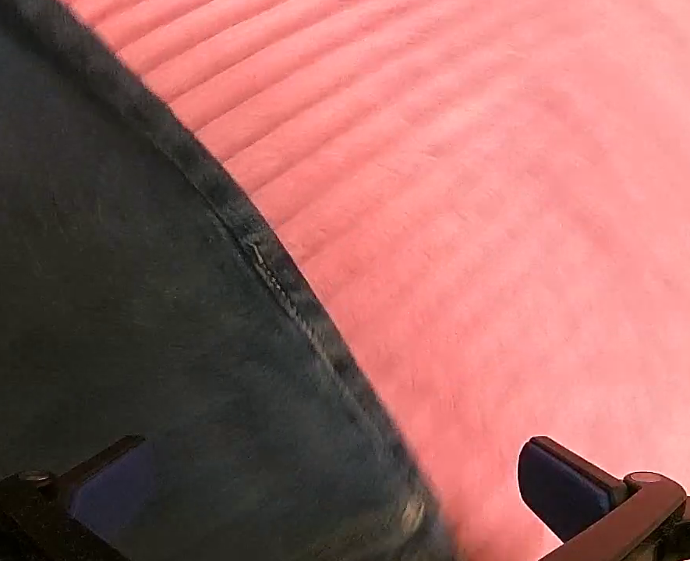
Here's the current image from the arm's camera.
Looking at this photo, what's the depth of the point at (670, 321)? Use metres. 0.28 m
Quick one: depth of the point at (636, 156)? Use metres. 0.30 m
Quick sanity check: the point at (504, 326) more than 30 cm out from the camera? no
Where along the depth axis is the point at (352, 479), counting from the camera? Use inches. 8 in
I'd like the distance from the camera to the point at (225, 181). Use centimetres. 21 cm
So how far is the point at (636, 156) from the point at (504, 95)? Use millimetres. 92 mm
